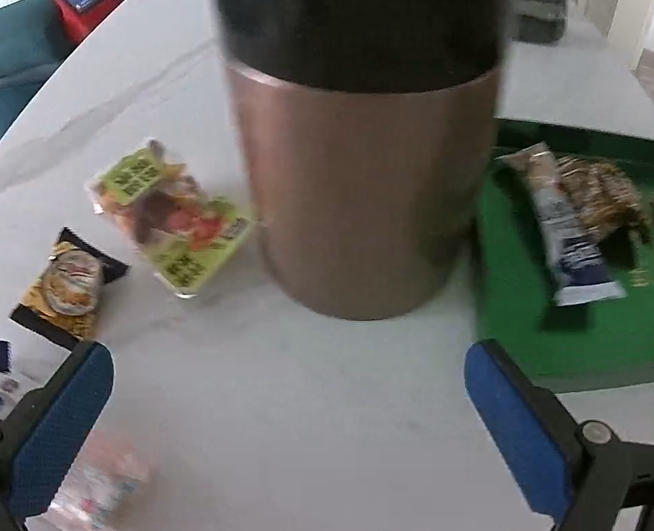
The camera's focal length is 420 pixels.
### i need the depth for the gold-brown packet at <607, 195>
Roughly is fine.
0.25 meters

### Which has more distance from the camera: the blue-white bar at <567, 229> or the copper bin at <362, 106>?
The blue-white bar

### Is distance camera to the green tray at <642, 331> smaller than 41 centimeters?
Yep

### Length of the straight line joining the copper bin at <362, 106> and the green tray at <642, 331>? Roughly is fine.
0.27 meters

